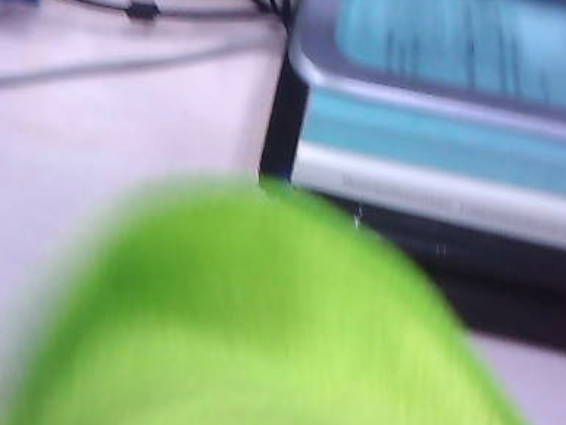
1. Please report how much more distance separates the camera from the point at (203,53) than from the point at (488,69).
12.4 centimeters
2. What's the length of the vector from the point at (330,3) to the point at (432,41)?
6.2 centimeters
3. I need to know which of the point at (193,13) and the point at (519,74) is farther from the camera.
The point at (193,13)
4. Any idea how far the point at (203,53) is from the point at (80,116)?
11.2 centimeters
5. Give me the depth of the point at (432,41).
38.7 centimeters
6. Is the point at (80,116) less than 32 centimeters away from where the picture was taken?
No
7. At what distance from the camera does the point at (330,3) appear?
38.8 centimeters
